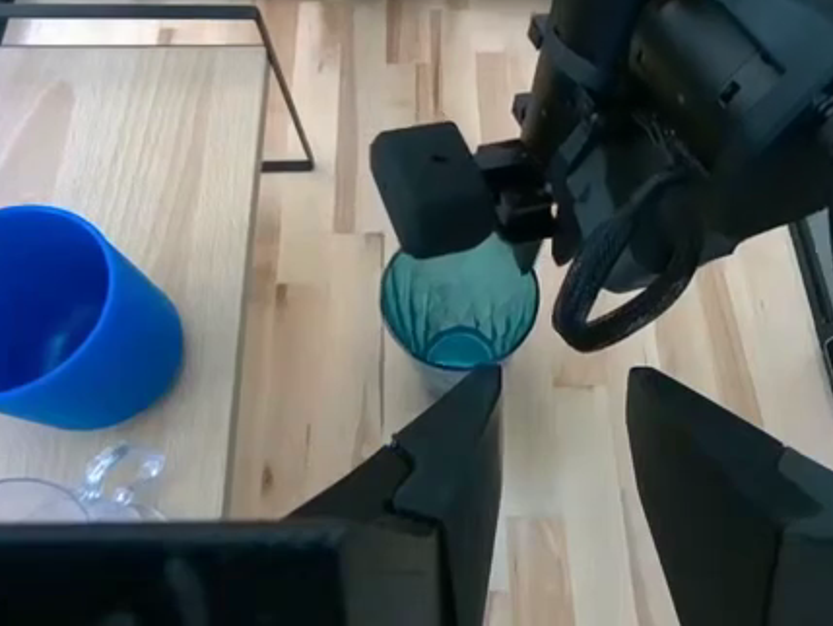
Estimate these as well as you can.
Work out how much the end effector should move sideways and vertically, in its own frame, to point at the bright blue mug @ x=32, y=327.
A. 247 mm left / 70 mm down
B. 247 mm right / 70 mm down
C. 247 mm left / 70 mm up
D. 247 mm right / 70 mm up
A
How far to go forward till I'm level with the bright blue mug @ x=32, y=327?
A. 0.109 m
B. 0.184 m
B
